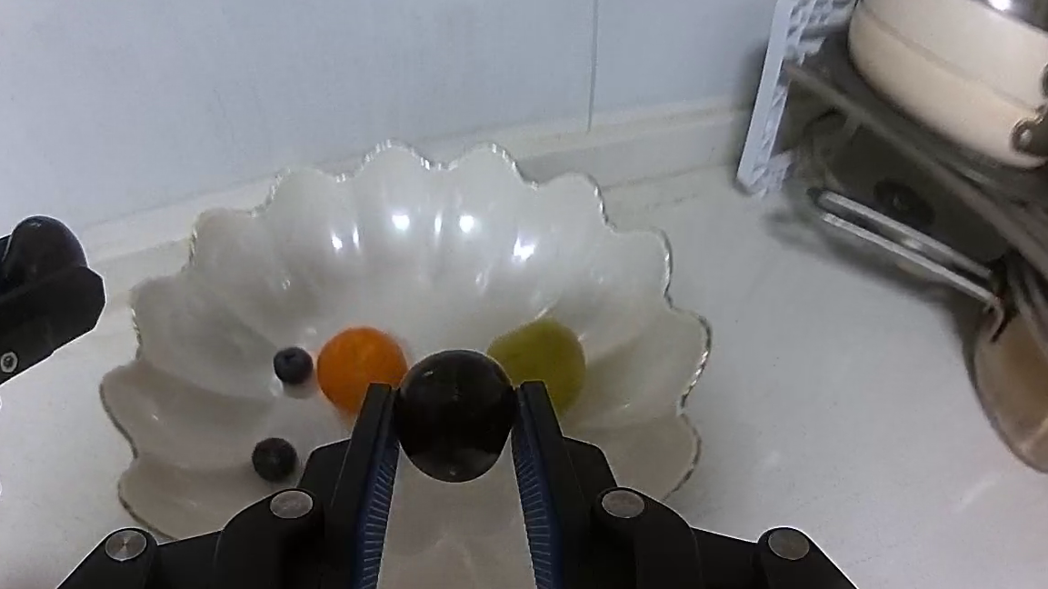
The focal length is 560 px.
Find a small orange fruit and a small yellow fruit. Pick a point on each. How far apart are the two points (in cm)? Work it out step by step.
Small orange fruit: at (357, 358), depth ≈ 26.7 cm
Small yellow fruit: at (539, 350), depth ≈ 25.2 cm
Difference across the image ≈ 8.6 cm
Depth difference = 26.7 − 25.2 = 1.5 cm
Straight-line distance = √(difference across the image² + depth difference²) = √(8.6² + 1.5²) = 8.7 cm
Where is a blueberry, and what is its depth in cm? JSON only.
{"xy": [276, 461], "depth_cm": 24.7}
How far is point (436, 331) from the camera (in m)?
0.321
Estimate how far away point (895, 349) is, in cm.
28.4
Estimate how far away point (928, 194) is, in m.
0.340
